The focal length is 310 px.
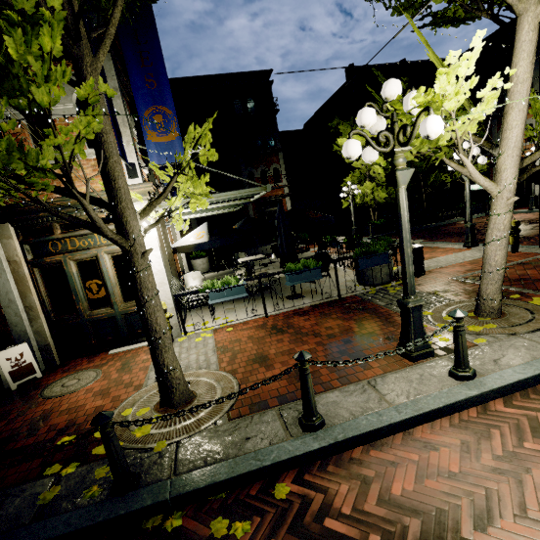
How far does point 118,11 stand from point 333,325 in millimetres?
5690

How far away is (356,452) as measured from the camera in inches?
122

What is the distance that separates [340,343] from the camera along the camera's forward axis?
543 centimetres

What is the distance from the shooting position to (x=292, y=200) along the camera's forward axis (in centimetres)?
2731

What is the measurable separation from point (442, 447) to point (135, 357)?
229 inches

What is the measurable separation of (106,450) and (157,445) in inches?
28.9

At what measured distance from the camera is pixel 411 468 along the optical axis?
2.80m

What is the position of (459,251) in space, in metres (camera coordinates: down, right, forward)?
(-0.62, 6.82, 11.30)

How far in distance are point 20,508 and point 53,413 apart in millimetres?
2066

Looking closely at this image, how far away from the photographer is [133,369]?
5973 mm

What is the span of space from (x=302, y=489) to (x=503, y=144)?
5.29 m

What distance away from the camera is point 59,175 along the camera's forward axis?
2.87m

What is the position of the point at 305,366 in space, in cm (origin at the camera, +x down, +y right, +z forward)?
(105, 39, 333)

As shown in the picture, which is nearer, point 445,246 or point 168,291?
point 168,291

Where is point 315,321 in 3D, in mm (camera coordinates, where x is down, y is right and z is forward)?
(1144, 1000, 6798)

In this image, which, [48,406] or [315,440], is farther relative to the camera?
[48,406]

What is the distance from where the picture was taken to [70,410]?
15.8 ft

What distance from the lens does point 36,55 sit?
2.25 m

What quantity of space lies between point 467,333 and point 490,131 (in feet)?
85.1

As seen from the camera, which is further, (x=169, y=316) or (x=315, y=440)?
(x=169, y=316)

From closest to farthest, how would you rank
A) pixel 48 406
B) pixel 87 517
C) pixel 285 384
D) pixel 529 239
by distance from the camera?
pixel 87 517, pixel 285 384, pixel 48 406, pixel 529 239

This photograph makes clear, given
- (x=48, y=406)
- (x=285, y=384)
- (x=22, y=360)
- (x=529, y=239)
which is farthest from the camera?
(x=529, y=239)

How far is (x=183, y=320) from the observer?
732 centimetres
